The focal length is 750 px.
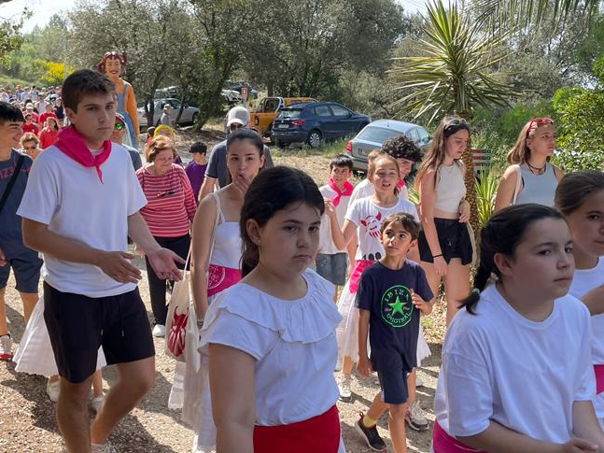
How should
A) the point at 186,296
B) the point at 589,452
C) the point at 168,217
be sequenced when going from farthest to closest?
the point at 168,217 → the point at 186,296 → the point at 589,452

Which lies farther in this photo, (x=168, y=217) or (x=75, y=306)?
(x=168, y=217)

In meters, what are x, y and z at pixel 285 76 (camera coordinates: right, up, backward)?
(-0.82, 7.22, -36.46)

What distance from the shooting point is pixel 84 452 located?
3498 millimetres

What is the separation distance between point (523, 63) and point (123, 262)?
29381 millimetres

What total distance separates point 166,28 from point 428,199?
92.6 feet

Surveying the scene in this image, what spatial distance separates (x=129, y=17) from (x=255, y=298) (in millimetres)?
32010

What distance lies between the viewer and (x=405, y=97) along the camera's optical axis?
417 inches

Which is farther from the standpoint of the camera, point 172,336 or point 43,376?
point 43,376

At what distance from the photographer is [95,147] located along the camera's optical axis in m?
3.48

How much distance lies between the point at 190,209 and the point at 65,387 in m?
3.54

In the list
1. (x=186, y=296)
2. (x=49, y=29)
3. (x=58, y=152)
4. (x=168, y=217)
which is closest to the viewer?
(x=58, y=152)

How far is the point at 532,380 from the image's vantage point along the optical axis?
93.4 inches

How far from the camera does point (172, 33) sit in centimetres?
3226

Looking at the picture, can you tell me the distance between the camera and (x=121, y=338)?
355 centimetres

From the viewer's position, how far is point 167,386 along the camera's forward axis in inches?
222

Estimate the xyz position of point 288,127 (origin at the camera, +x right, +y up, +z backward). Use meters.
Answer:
(-0.45, 3.36, -25.75)

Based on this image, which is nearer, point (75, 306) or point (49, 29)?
point (75, 306)

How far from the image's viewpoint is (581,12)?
8.67m

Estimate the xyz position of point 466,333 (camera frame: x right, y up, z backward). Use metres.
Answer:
(0.51, -0.34, -2.38)

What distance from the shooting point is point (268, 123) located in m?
29.0

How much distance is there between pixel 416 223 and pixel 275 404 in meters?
2.67

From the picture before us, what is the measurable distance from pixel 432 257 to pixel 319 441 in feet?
13.9
